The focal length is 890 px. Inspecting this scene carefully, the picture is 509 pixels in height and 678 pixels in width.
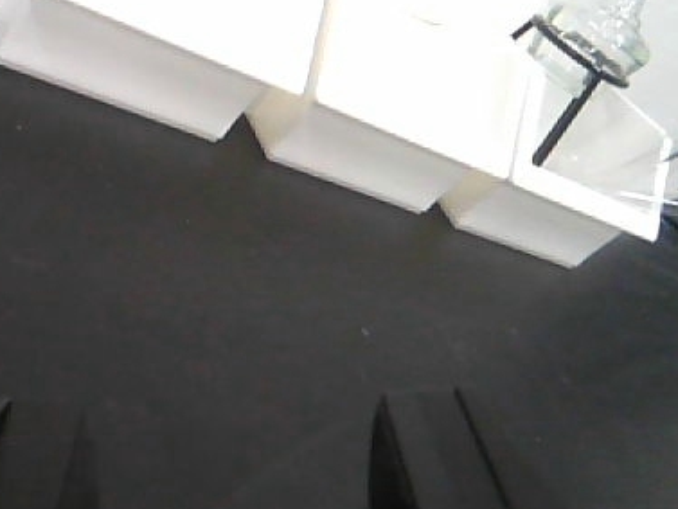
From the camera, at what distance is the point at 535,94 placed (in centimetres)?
56.1

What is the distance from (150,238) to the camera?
37.6cm

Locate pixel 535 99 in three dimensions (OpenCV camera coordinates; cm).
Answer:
(11.9, -9.5, 56.1)

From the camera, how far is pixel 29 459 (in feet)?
0.314

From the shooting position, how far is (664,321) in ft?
2.340

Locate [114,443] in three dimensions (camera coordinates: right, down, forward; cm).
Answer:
(-7.1, 6.0, 28.0)

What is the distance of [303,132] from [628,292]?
13.63 inches

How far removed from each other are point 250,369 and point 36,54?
0.174 meters

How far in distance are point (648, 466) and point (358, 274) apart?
0.628ft

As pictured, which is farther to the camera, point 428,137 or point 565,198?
point 565,198

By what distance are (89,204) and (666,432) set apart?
0.376 metres

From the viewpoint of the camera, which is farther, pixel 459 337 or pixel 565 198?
pixel 565 198

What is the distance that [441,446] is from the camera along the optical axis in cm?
10.3

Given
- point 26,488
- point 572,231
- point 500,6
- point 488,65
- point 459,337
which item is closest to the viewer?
point 26,488

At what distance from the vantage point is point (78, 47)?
1.281 feet

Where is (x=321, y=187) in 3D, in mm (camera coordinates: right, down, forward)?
(-10, -39, 519)

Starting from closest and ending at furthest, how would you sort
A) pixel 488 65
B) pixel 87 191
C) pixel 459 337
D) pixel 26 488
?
pixel 26 488
pixel 87 191
pixel 459 337
pixel 488 65

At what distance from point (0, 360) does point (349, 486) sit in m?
0.136

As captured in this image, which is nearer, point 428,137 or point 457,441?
point 457,441

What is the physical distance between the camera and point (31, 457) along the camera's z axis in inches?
3.78

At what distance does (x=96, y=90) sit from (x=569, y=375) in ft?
1.029

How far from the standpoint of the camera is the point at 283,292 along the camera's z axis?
0.411 meters

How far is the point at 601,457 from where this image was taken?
485mm
